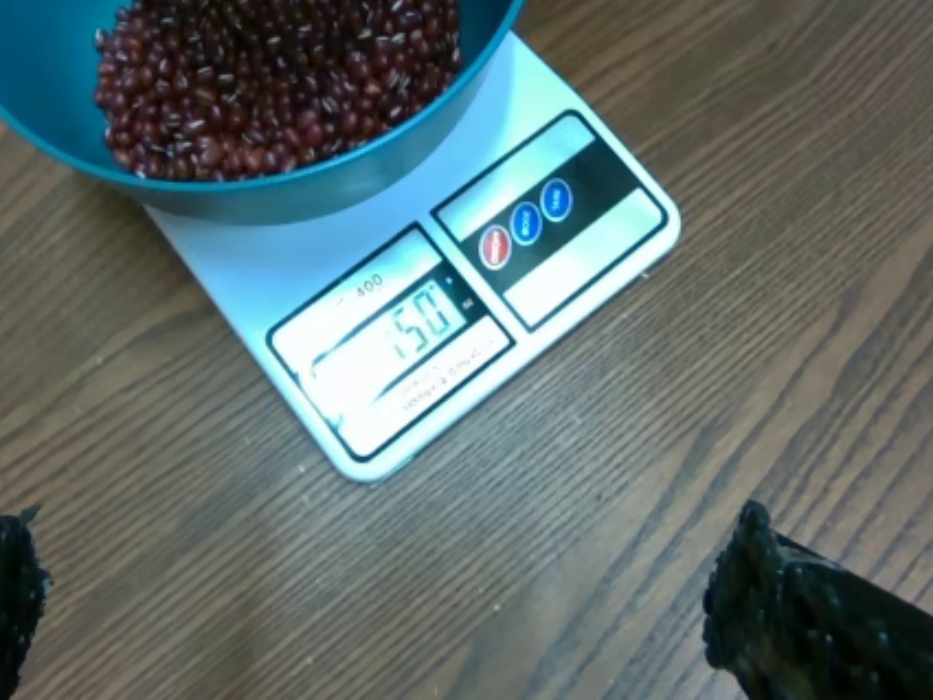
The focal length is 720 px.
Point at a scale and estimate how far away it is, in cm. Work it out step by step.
Pixel: (394, 301)
Edges: (253, 356), (588, 109)
Size in the image = sqrt((588 - 253)^2 + (356 - 109)^2) = 416 px
Actual size: about 15.1 cm
Distance from the camera = focal length * actual size / size in the image = 720 * 15.1 / 416 = 26.1 cm
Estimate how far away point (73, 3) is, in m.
0.244
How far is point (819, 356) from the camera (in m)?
0.251
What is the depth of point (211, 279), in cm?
25.3
